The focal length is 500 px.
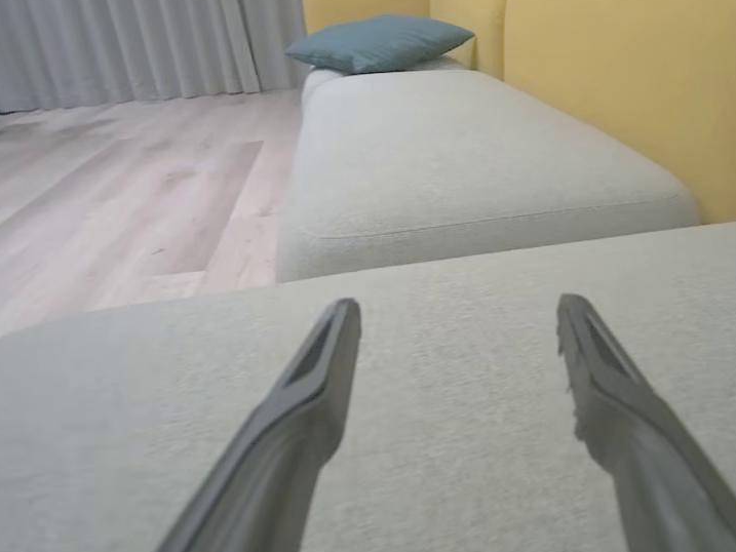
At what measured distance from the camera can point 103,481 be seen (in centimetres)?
26.7

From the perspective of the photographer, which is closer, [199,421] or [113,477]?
[113,477]

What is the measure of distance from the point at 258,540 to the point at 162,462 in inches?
9.18

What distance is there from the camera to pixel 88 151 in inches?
96.20

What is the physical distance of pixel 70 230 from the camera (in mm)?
1608

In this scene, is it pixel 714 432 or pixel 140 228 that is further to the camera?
pixel 140 228

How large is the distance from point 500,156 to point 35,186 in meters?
1.968

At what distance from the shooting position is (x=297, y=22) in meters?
3.378

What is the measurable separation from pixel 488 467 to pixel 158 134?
275.7cm

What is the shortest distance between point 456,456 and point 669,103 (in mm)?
706

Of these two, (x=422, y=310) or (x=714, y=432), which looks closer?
(x=714, y=432)

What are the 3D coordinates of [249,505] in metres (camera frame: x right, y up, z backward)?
(-0.015, -0.029, -0.067)

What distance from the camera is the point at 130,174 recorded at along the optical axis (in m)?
2.070

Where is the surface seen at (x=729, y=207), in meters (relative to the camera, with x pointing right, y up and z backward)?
(0.484, 0.092, -0.600)

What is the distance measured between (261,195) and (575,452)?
1597 mm

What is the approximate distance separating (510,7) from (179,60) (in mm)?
2695

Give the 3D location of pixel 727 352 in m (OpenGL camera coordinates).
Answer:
(0.208, -0.045, -0.261)

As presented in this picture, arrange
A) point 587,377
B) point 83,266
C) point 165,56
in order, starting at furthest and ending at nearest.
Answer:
point 165,56 → point 83,266 → point 587,377

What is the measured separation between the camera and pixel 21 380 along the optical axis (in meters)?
0.367

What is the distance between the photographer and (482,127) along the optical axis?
809mm

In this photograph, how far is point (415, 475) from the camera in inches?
9.19

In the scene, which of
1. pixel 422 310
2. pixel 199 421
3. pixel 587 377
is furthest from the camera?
pixel 422 310

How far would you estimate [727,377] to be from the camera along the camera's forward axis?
0.808ft
